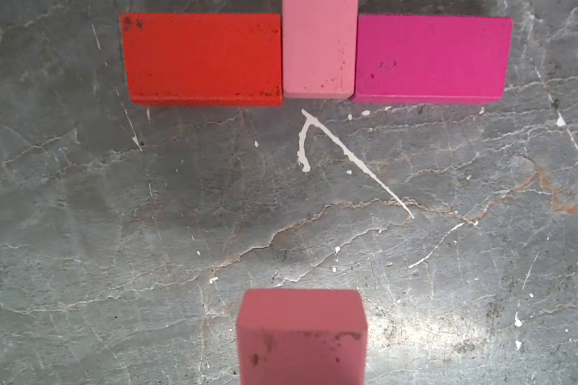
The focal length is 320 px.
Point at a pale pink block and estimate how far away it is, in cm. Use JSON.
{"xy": [320, 38], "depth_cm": 12.4}
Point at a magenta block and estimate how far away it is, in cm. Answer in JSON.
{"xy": [432, 59], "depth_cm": 12.6}
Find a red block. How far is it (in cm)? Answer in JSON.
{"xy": [203, 57], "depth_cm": 12.4}
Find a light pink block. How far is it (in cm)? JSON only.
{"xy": [300, 355], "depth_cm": 6.8}
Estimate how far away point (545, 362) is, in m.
0.172
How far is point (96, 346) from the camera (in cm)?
16.5
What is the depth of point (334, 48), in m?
0.125
